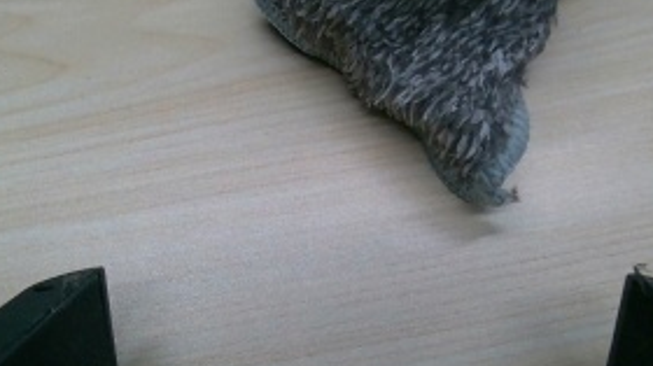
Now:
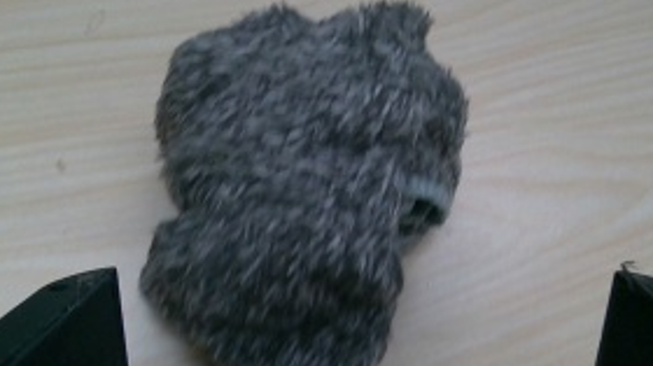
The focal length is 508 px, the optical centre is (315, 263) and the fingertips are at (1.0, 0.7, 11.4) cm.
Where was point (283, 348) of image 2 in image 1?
[424, 30]
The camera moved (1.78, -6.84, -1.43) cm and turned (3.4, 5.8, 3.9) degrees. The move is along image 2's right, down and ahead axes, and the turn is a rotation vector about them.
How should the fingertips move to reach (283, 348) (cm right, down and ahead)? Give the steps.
Match in image 1: (424, 30)
Lens distortion: small
Without the rotation = (424, 30) rotated by (-3.4, -5.8, -3.9) degrees = (355, 64)
Parallax in y = 64 − 348 = -284 px
Pixels from centre = 64 − 263 = -199 px
Depth = (focal length × move down − pixels from centre × move ahead) / parallax = (508 × (-6.84) − (-199) × (-1.43)) / (-284) = (-3474.72 − 284.57) / (-284) = -3759.29 / (-284) = 13.2 cm
Right of the camera = (x − centre x) × depth / focal length = (283 − 315) × 13.2 / 508 = -0.8 cm
Down from the camera = (y − centre y) × depth / focal length = (348 − 263) × 13.2 / 508 = 2.2 cm
From the fingertips = (right, down, depth) − fingertips = (-0.8, 2.2, 13.2) − (1.0, 0.7, 11.4) = (-1.8, 1.5, 1.8) cm
Between the fingers? no
